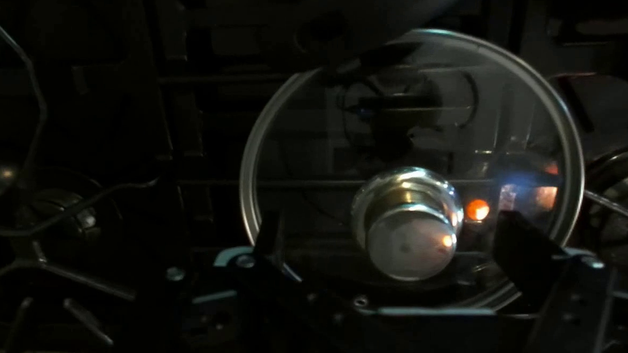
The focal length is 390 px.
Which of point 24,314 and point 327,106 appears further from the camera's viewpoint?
point 24,314

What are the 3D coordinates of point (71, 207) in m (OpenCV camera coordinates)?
(-0.163, 0.021, 0.264)

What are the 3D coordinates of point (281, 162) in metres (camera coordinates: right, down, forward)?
(-0.021, -0.009, 0.255)

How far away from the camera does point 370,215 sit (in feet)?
0.645

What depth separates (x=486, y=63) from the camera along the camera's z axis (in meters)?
0.201

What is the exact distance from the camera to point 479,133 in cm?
24.8

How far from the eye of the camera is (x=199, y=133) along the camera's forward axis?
267 mm

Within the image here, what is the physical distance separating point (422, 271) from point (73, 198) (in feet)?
0.895

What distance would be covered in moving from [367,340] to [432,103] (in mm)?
197

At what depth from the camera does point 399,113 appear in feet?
0.821

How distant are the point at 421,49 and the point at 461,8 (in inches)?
1.80

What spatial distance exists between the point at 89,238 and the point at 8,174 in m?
0.076

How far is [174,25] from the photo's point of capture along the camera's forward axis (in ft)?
0.794

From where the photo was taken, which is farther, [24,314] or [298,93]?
[24,314]

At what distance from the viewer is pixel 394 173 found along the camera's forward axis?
8.23 inches

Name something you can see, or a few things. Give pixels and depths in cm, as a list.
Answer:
- round knob (411,245): 18.8 cm

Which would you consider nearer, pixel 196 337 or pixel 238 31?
pixel 196 337

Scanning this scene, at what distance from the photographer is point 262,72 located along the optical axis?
223 mm
